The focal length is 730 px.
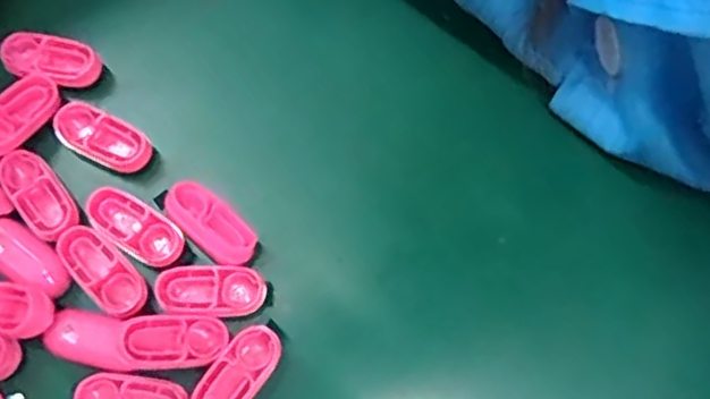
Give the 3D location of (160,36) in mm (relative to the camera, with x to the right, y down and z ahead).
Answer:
(-78, -65, 292)

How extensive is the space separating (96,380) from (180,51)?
0.137m

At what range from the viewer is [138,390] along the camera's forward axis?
22.2cm

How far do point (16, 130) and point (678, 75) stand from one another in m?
0.212

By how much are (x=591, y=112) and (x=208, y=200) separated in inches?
5.27

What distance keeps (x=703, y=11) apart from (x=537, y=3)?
0.193 ft

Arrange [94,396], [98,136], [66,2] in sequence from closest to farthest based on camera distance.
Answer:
[94,396], [98,136], [66,2]

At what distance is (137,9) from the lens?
28.7 centimetres

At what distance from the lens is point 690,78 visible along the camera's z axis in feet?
0.709

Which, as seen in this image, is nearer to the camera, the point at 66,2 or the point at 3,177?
the point at 3,177

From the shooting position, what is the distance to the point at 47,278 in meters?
0.234

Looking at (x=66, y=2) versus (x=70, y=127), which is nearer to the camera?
(x=70, y=127)

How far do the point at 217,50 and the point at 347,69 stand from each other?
0.178 feet

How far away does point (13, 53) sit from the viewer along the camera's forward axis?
0.840 ft

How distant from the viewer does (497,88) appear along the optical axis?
0.975ft

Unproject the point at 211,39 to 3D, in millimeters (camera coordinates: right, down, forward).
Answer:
(-59, -65, 296)

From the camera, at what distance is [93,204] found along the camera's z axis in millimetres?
237

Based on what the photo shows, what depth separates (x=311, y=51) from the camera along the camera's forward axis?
0.994 ft

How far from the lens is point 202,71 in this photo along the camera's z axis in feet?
0.984

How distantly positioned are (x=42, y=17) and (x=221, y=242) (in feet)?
0.390

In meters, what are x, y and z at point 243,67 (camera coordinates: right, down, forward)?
(-0.047, -0.055, 0.304)

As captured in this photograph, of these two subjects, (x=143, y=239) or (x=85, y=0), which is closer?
(x=143, y=239)

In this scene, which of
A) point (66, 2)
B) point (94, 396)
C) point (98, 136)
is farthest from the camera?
point (66, 2)
